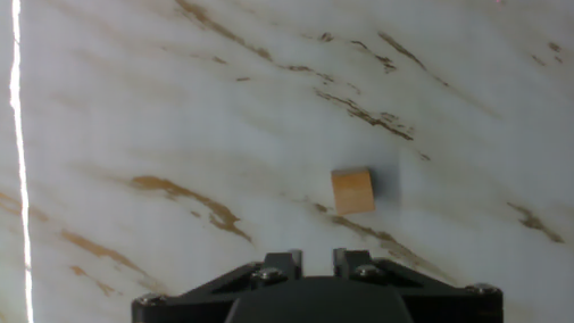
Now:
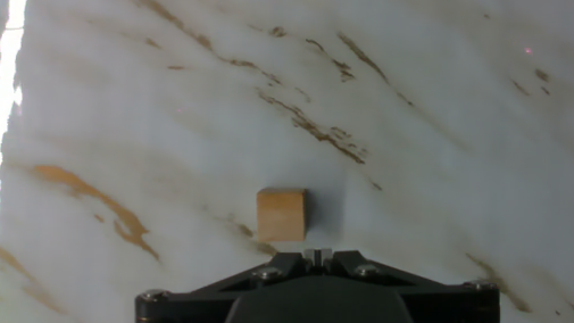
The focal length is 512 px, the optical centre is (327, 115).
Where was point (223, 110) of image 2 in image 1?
[288, 110]
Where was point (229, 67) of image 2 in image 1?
[288, 73]
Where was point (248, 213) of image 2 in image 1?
[322, 193]
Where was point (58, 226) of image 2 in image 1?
[161, 225]
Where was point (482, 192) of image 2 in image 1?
[514, 151]
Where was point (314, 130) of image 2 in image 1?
[367, 117]
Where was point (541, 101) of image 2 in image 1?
[556, 69]
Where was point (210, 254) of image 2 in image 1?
[294, 231]
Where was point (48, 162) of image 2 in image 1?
[144, 172]
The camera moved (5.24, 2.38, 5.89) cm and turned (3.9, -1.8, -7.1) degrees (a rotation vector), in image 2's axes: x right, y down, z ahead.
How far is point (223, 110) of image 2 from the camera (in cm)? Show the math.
In image 1: (288, 110)
Lens distortion: small
With the camera's turn undone = (288, 110) rotated by (-3.9, 1.8, 7.1) degrees = (303, 141)
Shift in x = 303 - 223 = 80 px
Pixels from centre = 303 - 327 = -24 px
Depth = (focal length * move right - pixels from centre * move ahead) / shift = (512 * 5.24 - (-24) * 5.89) / 80 = (2682.88 - (-141.36)) / 80 = 2824.24 / 80 = 35.3 cm
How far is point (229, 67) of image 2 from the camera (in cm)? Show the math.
In image 1: (288, 73)
Lens distortion: small
With the camera's turn undone = (288, 73) rotated by (-3.9, 1.8, 7.1) degrees = (308, 104)
Shift in x = 308 - 229 = 79 px
Pixels from centre = 308 - 327 = -19 px
Depth = (focal length * move right - pixels from centre * move ahead) / shift = (512 * 5.24 - (-19) * 5.89) / 79 = (2682.88 - (-111.91)) / 79 = 2794.79 / 79 = 35.4 cm
